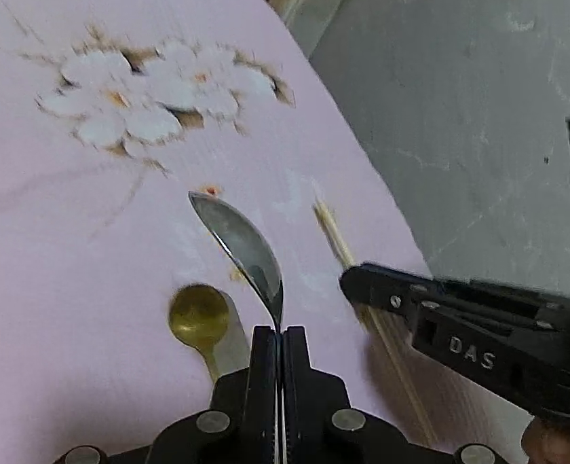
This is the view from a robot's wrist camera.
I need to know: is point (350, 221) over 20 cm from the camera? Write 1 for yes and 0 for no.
1
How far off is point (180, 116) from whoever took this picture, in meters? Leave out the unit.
0.257
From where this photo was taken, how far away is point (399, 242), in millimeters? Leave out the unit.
274
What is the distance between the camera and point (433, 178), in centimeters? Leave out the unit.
76.5
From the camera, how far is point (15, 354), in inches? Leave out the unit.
5.6
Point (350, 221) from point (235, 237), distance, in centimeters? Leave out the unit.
13.1
